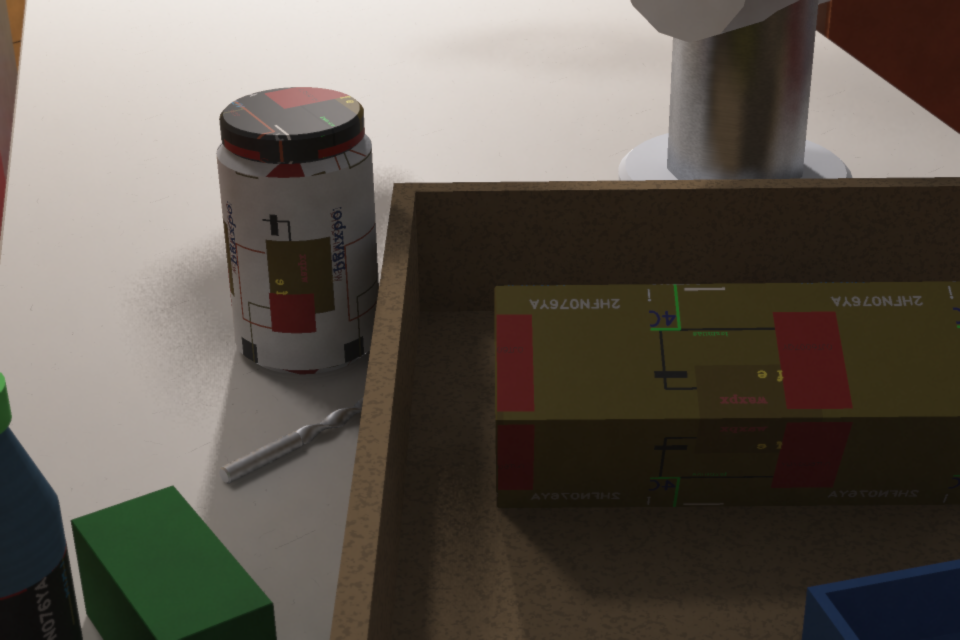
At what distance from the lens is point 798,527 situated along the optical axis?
67.4cm

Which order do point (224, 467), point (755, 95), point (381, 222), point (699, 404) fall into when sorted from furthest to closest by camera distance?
point (381, 222) → point (755, 95) → point (224, 467) → point (699, 404)

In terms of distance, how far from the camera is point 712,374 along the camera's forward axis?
0.648 m

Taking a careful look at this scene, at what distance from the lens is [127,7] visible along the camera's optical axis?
4.541 ft

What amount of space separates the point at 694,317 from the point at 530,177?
1.244 feet

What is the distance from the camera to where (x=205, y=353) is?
82.4cm

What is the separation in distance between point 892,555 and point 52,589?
0.348 m

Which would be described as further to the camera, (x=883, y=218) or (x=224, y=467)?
(x=883, y=218)

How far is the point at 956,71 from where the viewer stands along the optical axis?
1988mm

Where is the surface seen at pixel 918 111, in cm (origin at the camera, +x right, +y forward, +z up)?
(31.9, 112.7, 15.2)

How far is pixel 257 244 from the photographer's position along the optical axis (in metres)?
0.766

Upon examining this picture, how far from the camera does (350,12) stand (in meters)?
1.362

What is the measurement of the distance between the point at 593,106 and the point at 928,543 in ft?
1.825

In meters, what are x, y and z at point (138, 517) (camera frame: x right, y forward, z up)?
(-0.135, 0.611, -0.078)

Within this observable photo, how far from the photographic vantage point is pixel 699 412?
2.086 ft

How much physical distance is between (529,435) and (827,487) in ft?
0.450

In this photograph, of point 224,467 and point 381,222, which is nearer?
point 224,467

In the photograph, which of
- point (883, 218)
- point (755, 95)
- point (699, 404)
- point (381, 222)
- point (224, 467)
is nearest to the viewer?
point (699, 404)

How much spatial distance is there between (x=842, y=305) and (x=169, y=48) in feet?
2.522

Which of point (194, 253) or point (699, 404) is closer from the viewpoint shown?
point (699, 404)

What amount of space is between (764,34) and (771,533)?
32.3 centimetres

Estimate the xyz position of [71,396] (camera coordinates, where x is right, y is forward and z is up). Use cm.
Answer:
(-20.7, 78.7, -3.9)

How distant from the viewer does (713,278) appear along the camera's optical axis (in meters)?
0.846
